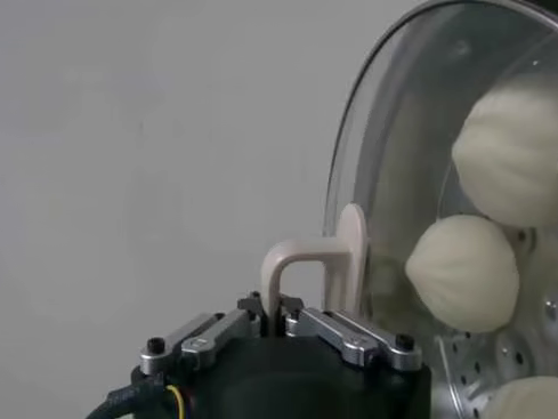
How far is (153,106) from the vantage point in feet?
1.594

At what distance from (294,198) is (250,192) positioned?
6.0 cm

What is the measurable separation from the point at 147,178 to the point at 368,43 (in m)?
0.338

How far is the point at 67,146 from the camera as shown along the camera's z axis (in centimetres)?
48.0

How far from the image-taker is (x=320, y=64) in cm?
49.7

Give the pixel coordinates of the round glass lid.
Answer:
(399, 160)

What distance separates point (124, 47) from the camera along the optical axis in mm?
475

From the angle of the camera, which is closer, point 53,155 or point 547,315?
point 547,315

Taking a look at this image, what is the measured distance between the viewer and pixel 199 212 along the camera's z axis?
50.1 centimetres

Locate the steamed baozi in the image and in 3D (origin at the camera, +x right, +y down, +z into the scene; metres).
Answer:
(468, 272), at (0.115, 0.038, 0.236)

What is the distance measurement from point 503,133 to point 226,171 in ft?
1.184

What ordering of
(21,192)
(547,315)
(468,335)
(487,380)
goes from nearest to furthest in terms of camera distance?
1. (547,315)
2. (487,380)
3. (468,335)
4. (21,192)

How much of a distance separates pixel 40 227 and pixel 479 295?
0.512 m

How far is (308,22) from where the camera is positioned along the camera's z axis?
49.0cm

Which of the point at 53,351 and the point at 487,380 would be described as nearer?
the point at 487,380

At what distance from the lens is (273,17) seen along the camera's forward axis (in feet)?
1.596

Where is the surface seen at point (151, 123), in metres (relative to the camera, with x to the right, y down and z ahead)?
(-0.171, -0.114, 0.487)

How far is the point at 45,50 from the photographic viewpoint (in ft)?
1.531

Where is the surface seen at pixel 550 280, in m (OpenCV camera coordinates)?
(0.147, 0.038, 0.214)
